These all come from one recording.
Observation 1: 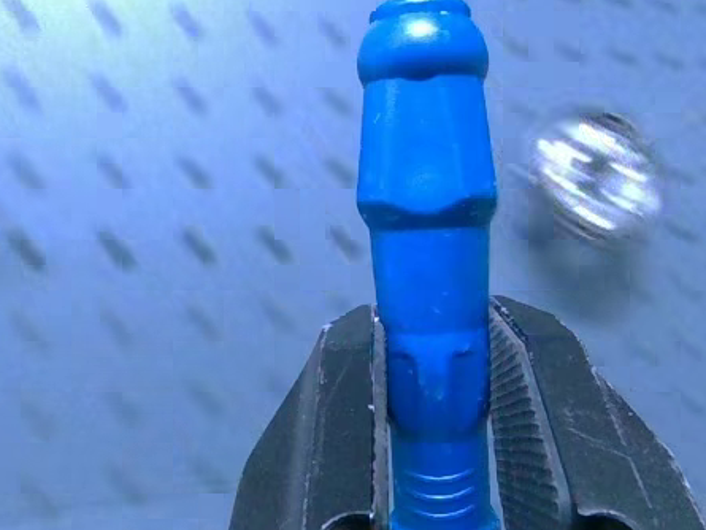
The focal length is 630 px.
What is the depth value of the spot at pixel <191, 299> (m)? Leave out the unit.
0.211
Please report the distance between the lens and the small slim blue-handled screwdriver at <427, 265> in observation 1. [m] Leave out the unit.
0.090
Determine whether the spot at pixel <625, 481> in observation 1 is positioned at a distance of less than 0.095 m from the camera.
Yes
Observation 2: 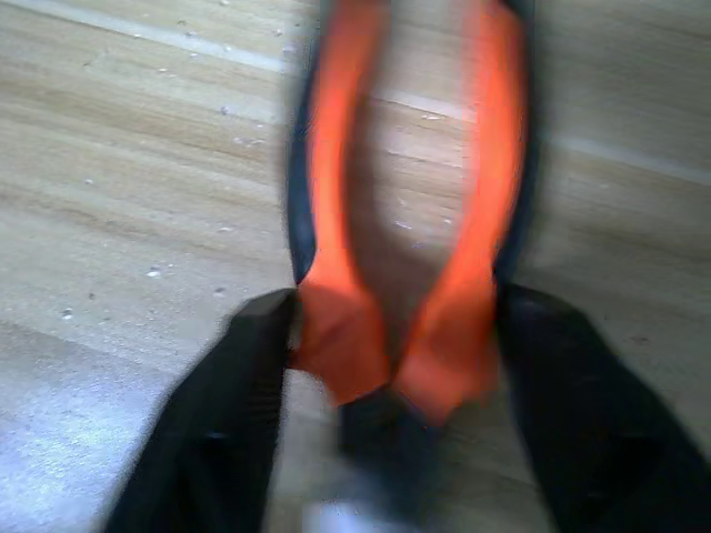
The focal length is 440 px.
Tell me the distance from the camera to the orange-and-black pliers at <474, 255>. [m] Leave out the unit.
0.094
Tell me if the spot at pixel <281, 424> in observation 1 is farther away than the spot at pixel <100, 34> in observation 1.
No
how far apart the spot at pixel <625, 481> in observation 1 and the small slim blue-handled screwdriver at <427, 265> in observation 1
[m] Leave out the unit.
0.040
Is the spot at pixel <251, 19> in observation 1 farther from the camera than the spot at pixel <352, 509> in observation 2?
Yes
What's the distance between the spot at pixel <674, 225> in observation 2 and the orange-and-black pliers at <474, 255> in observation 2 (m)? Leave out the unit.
0.055
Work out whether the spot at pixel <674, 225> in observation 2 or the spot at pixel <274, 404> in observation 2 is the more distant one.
spot at pixel <674, 225> in observation 2
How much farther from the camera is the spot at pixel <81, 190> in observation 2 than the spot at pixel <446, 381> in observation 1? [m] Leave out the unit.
0.022
